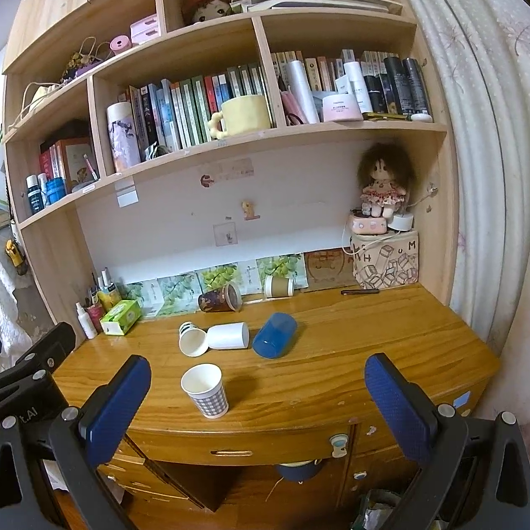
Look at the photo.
Question: farther from camera: the plain white cup @ [229, 335] or the dark brown cup @ [219, 299]?
Answer: the dark brown cup

Question: Estimate depth: the blue plastic cup @ [274, 335]. Give it in cm. A rough figure will do.
Answer: about 52 centimeters

Question: how big is the blue plastic cup @ [274, 335] lengthwise
Give it in cm. A rough figure will do.
Answer: about 11 centimeters

Question: distance from camera to the white paper cup @ [193, 345]? Give it in cm. A rough figure will do.
Answer: about 59 centimeters

Question: How broad is the blue plastic cup @ [274, 335]? Give it in cm. A rough figure will do.
Answer: about 6 centimeters

Question: From where this photo was taken, how far away is the small tan cup @ [278, 286]? Give it in cm. A rough figure will do.
Answer: about 74 centimeters

